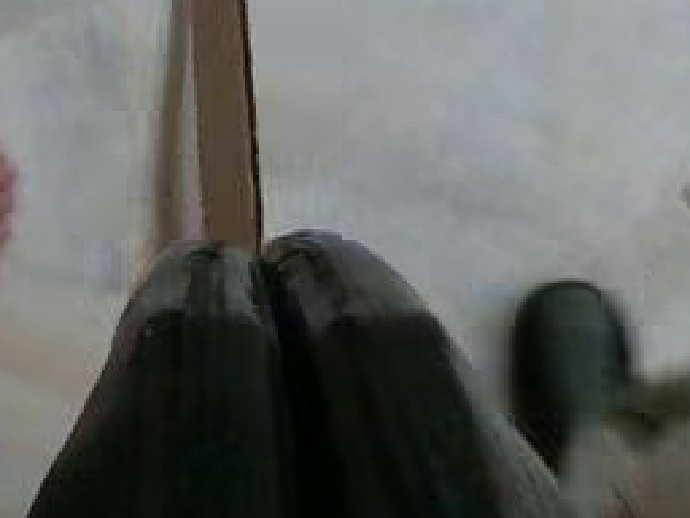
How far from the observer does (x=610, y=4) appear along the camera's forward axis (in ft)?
2.170

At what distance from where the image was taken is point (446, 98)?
664mm

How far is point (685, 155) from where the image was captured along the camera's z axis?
2.151 ft

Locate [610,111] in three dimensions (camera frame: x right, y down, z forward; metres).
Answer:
(0.152, -0.086, 0.658)

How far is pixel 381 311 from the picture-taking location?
3.00 inches

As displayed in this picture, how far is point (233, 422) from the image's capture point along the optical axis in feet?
0.214

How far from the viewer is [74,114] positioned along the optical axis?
693mm

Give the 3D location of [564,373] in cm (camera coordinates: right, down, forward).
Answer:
(11.7, 6.2, 62.5)

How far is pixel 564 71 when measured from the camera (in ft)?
2.168

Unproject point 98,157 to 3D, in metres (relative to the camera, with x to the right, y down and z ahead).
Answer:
(-0.161, -0.065, 0.690)

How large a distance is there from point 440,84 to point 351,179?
0.255 ft

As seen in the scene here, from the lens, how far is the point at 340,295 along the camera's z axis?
0.257 feet

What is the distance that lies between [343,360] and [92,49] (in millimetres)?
659

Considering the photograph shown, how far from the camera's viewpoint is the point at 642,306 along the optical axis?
655 mm
